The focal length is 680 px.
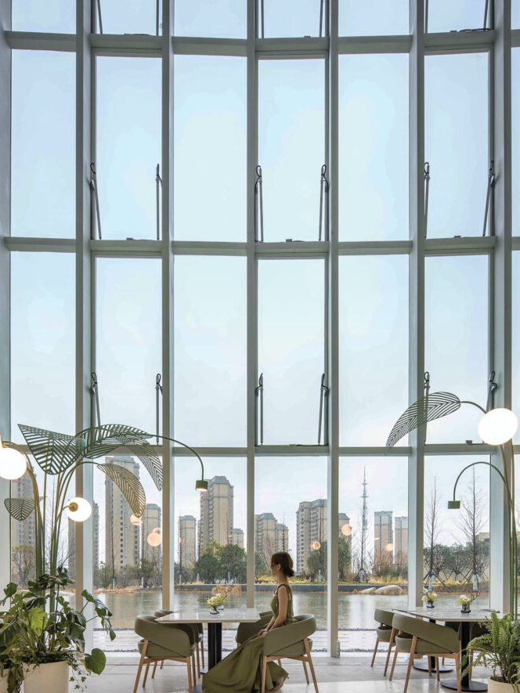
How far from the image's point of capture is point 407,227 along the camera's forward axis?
8553 millimetres

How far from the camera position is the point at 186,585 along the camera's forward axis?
8.36 m

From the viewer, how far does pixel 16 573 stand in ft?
27.0

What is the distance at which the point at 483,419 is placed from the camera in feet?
18.0

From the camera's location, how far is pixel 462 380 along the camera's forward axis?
329 inches

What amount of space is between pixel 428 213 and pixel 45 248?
4.77 metres

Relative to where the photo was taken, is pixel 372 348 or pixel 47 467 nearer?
pixel 47 467

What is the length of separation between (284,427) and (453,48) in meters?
5.25

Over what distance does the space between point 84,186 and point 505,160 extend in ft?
16.6

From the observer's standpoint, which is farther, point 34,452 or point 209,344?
point 209,344

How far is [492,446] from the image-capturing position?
827 cm

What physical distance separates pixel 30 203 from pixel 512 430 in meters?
6.22

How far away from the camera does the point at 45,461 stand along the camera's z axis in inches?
252

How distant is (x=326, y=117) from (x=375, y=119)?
0.62 m

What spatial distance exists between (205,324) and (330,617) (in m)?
3.81

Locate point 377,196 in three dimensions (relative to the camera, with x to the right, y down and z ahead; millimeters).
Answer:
(1503, -1918, 8589)

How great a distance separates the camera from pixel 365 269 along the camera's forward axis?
854cm

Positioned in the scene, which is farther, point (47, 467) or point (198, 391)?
point (198, 391)

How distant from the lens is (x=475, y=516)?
327 inches

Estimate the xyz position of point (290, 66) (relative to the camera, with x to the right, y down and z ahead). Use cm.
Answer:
(40, -364, 870)

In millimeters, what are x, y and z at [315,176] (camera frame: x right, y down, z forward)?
(709, -2184, 8649)
